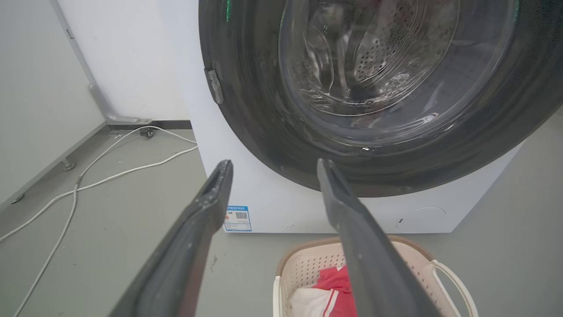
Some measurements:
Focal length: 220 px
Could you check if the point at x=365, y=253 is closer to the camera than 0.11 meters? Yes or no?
yes
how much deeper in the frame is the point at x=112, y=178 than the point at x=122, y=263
0.280 meters
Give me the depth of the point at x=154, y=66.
0.901 meters
